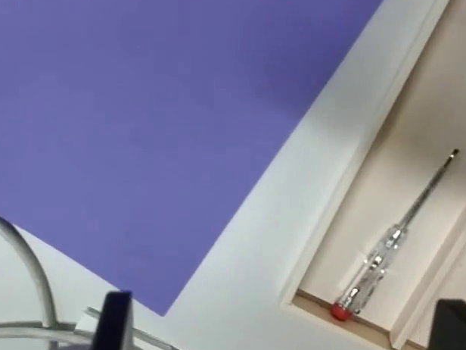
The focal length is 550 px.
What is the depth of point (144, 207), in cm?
42.6
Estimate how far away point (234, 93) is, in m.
0.393
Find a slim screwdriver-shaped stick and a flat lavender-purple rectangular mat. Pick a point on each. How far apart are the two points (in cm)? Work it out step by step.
Slim screwdriver-shaped stick: pixel (389, 245), depth ≈ 40.4 cm
Flat lavender-purple rectangular mat: pixel (140, 121), depth ≈ 40.8 cm
Offset across the image ≈ 20.3 cm
Depth offset = 40.8 − 40.4 = 0.4 cm
Distance = √(offset across the image² + depth offset²) = √(20.3² + 0.4²) = 20.3 cm
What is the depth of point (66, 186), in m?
0.430
